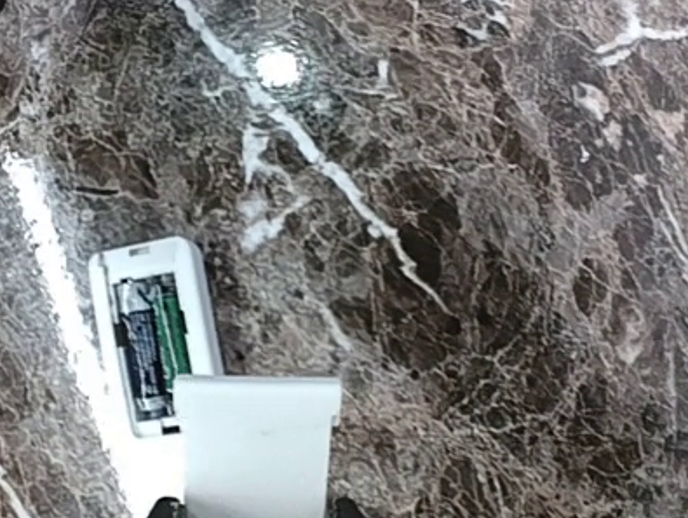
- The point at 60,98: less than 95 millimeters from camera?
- nope
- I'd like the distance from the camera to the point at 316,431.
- Around 94 millimeters.
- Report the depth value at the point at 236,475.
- Roughly 93 millimeters from the viewpoint.
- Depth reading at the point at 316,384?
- Depth: 93 millimeters.
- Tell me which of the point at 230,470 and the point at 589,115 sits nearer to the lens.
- Looks like the point at 230,470.
